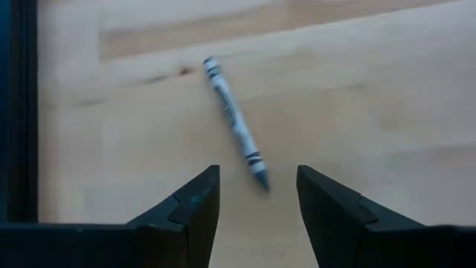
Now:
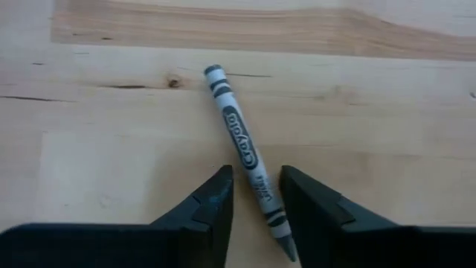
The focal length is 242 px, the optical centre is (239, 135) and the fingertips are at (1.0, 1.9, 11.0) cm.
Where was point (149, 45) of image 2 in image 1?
[163, 51]
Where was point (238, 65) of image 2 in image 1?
[224, 50]
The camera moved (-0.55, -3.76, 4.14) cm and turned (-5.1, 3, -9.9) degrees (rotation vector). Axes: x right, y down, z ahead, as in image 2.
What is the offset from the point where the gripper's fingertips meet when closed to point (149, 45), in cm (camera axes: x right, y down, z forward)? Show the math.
Match in image 1: (163, 51)
Lens distortion: small
With the camera's turn undone = (163, 51) rotated by (5.1, -3, 9.9) degrees = (164, 11)
Shift in y = 11 - 45 = -34 px
Pixels from centre = 11 - 135 = -124 px
Depth = (focal length × move down - pixels from centre × move ahead) / shift = (242 × (-3.76) - (-124) × 4.14) / (-34) = (-909.92 - (-513.36)) / (-34) = -396.56 / (-34) = 11.7 cm
Right of the camera = (x - centre x) × depth / focal length = (149 - 239) × 11.7 / 242 = -4.4 cm
Down from the camera = (y - centre y) × depth / focal length = (45 - 135) × 11.7 / 242 = -4.4 cm
Offset = (right, down, depth) - fingertips = (-4.4, -4.4, 11.7) - (1.0, 1.9, 11.0) = (-5.4, -6.3, 0.7) cm
Would the fingertips close on that exact spot? no
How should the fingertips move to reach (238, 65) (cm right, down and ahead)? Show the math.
Match in image 1: (224, 50)
Lens distortion: small
With the camera's turn undone = (224, 50) rotated by (5.1, -3, 9.9) degrees = (228, 22)
Shift in y = 22 - 65 = -43 px
Pixels from centre = 22 - 135 = -113 px
Depth = (focal length × move down - pixels from centre × move ahead) / shift = (242 × (-3.76) - (-113) × 4.14) / (-43) = (-909.92 - (-467.82)) / (-43) = -442.1 / (-43) = 10.3 cm
Right of the camera = (x - centre x) × depth / focal length = (238 - 239) × 10.3 / 242 = 0.0 cm
Down from the camera = (y - centre y) × depth / focal length = (65 - 135) × 10.3 / 242 = -3.0 cm
Offset = (right, down, depth) - fingertips = (0.0, -3.0, 10.3) - (1.0, 1.9, 11.0) = (-1.0, -4.9, -0.7) cm
Would the fingertips close on that exact spot? no
